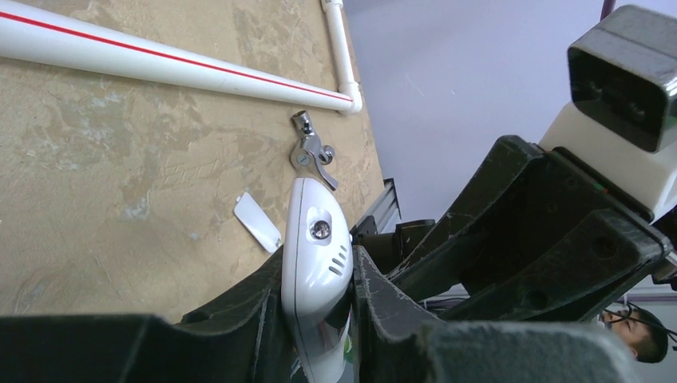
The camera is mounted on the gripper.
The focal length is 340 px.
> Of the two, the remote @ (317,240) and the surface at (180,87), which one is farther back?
surface at (180,87)
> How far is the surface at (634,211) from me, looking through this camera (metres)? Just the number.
0.136
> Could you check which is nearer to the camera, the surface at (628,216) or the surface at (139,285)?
surface at (628,216)
